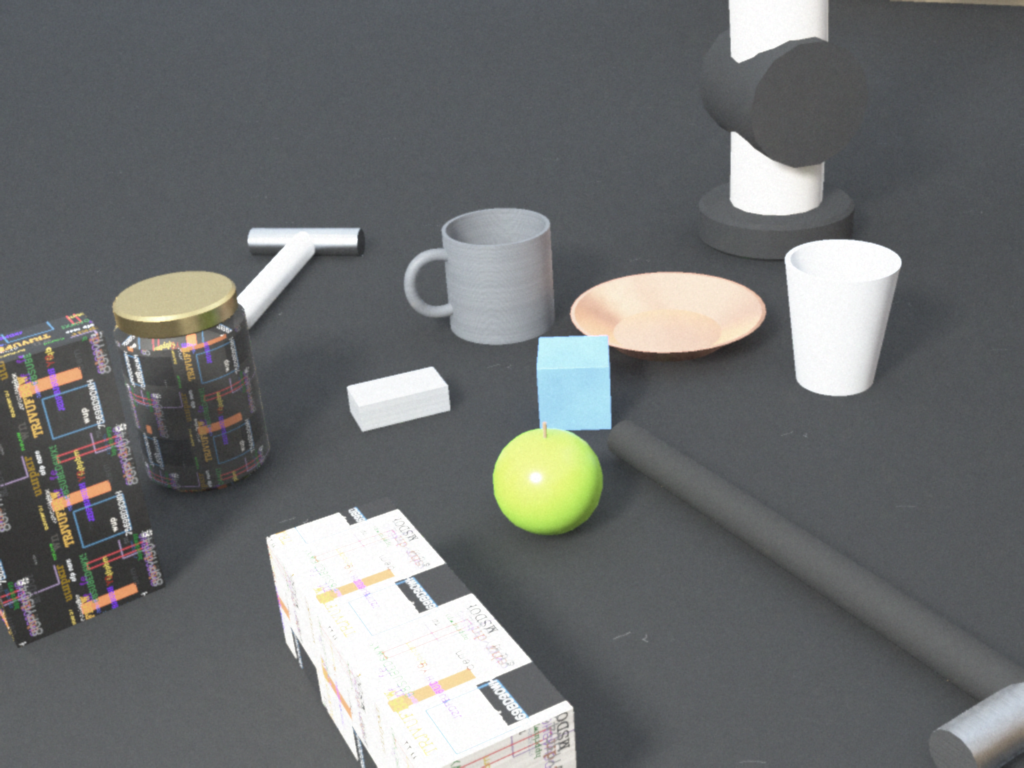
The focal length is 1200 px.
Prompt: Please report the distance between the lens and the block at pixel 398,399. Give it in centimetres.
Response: 85.2 cm

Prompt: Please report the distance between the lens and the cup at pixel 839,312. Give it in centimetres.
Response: 81.8 cm

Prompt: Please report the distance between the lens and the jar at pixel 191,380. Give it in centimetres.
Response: 75.3 cm

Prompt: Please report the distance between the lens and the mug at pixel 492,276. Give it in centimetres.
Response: 94.0 cm

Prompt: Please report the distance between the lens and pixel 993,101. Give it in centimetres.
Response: 149.7 cm

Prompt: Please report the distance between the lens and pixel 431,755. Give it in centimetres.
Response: 47.5 cm

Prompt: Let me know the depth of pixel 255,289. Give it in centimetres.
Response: 103.8 cm

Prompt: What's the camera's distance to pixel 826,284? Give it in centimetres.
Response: 81.0 cm

